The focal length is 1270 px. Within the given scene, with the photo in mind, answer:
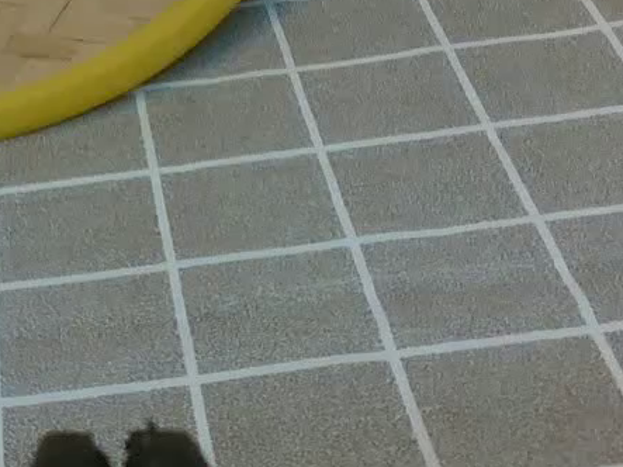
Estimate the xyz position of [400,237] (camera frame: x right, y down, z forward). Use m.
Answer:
(0.022, 0.001, 0.338)

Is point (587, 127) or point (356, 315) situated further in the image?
point (587, 127)

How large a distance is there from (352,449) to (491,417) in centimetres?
3.2

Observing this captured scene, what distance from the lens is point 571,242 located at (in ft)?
1.108

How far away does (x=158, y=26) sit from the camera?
378 millimetres

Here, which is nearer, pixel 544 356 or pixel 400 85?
pixel 544 356

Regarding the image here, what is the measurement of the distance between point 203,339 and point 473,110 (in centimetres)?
11.6

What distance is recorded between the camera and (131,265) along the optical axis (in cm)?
32.7

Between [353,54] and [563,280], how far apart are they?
0.107 meters

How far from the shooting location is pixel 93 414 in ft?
0.956

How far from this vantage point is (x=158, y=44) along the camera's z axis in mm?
376

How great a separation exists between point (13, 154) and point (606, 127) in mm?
166

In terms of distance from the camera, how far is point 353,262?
331 mm

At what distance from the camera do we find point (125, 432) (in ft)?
0.943

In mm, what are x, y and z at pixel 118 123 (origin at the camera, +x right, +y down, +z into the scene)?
(-56, -33, 371)

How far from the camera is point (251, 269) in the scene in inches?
12.91

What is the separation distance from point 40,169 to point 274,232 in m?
0.072

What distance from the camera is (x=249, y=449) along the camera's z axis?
286 millimetres

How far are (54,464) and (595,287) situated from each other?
9.38 inches

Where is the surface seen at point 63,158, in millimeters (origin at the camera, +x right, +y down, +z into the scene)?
(-70, -22, 359)

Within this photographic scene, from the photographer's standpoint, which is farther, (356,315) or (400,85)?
(400,85)
